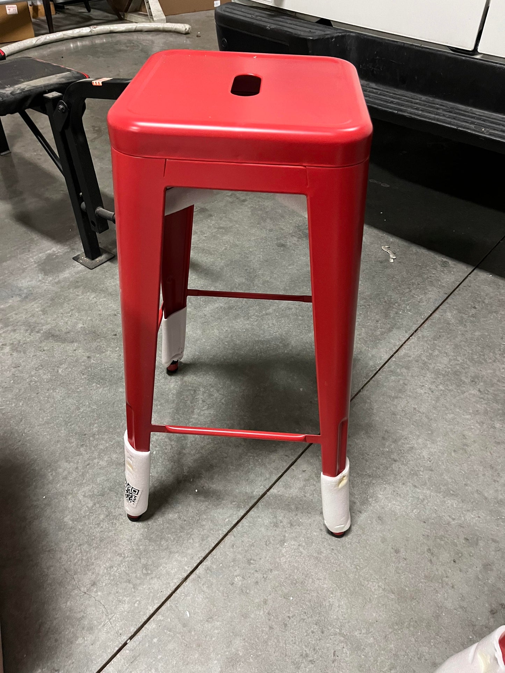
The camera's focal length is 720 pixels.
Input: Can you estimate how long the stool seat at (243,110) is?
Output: 34.6 centimetres
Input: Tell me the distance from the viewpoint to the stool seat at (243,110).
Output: 97.7 centimetres
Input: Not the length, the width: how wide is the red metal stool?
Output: 34.4 centimetres
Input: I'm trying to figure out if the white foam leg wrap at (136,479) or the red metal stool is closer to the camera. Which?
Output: the red metal stool
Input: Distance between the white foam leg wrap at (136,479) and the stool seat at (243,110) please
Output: 65.3 centimetres
